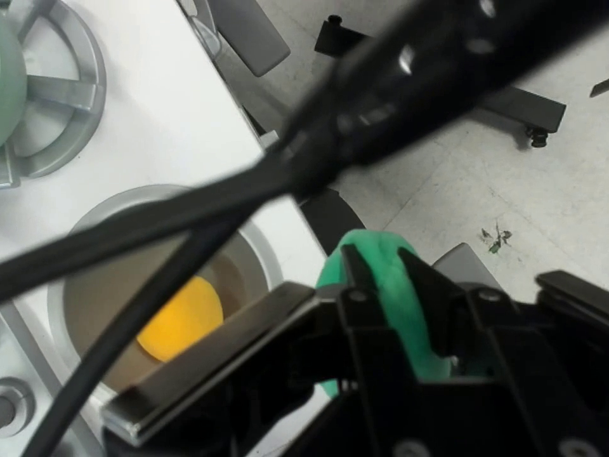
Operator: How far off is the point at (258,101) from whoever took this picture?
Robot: About 47.6 inches
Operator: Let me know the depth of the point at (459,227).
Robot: About 48.6 inches
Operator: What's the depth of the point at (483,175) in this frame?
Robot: About 47.9 inches
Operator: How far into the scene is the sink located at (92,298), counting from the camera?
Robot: About 12.9 inches
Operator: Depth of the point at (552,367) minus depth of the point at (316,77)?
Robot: About -43.2 inches
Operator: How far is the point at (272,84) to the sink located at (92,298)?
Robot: About 38.2 inches
